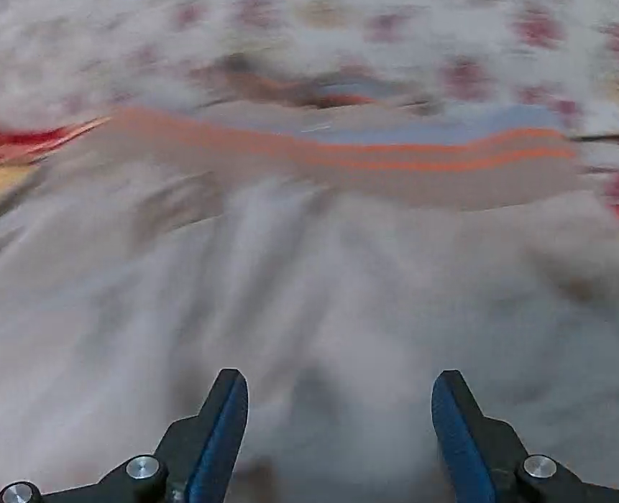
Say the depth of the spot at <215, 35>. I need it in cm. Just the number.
33.1
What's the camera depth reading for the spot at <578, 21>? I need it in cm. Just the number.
21.9
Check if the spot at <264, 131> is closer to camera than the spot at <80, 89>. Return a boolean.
True
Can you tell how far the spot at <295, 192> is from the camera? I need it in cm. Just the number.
25.5
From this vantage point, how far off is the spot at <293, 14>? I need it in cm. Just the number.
29.8
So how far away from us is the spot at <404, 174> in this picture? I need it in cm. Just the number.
25.0
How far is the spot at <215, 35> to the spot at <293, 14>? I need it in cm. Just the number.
7.4
